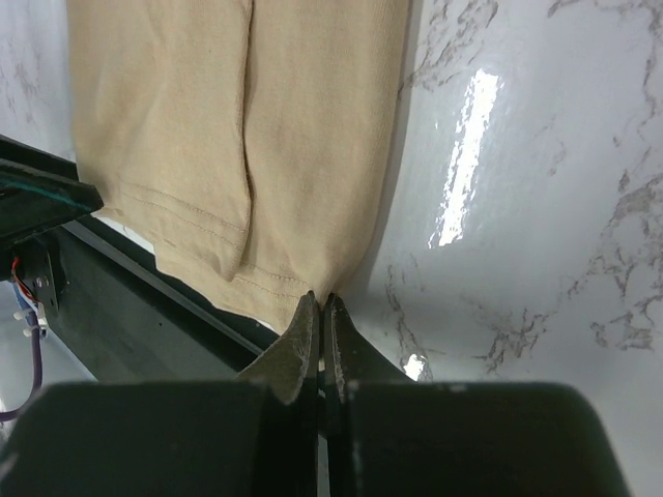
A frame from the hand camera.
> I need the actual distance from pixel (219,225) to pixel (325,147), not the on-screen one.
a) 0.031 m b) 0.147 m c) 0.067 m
c
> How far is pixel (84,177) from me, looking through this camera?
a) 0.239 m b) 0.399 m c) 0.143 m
a
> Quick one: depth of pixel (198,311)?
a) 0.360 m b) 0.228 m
b
